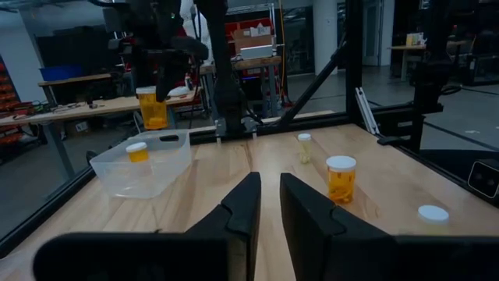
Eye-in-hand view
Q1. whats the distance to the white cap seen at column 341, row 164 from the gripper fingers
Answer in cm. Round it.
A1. about 31cm

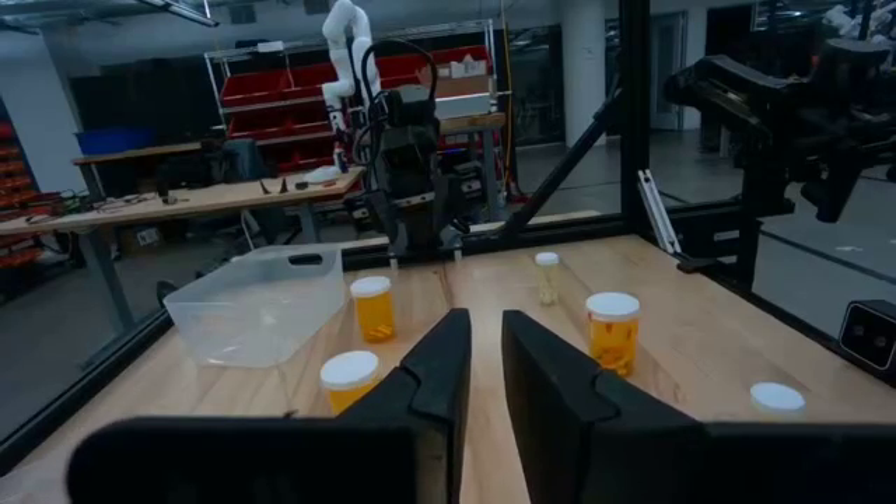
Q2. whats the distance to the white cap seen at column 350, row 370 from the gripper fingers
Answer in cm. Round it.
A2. about 26cm

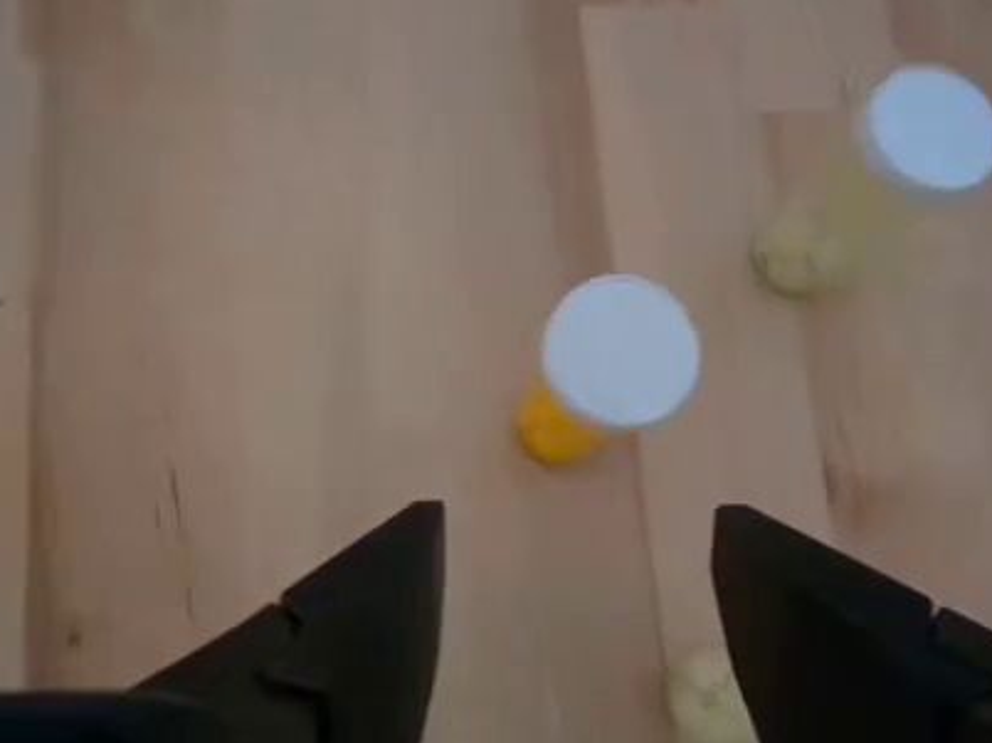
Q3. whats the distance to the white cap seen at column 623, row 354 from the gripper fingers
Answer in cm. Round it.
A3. about 4cm

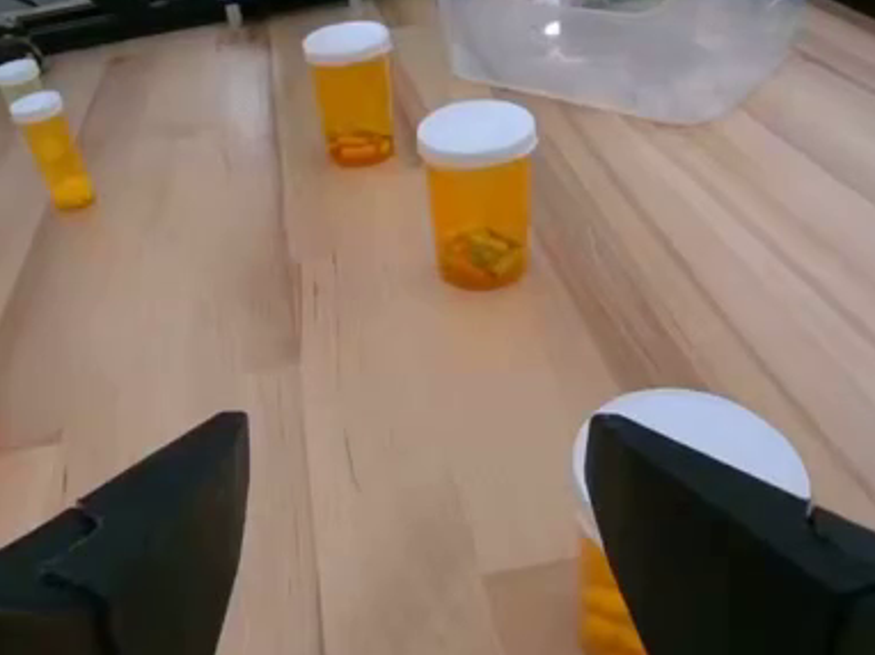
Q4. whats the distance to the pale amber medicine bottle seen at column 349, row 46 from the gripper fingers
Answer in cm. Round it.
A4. about 31cm

